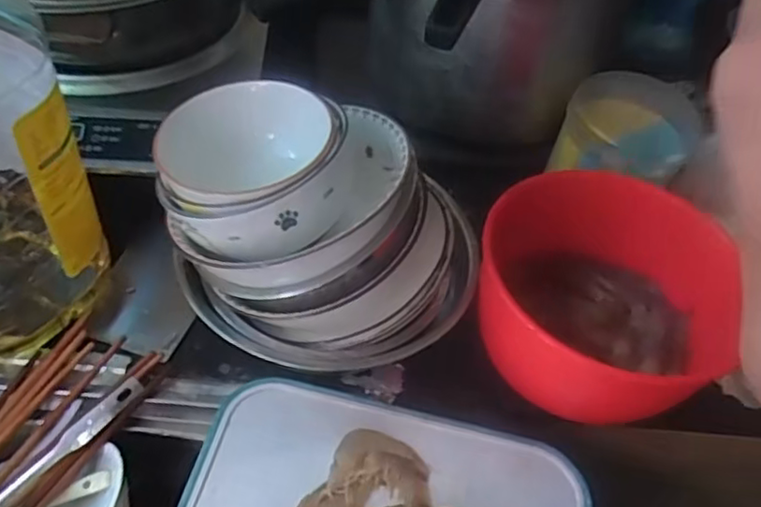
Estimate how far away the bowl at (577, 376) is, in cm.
50.4
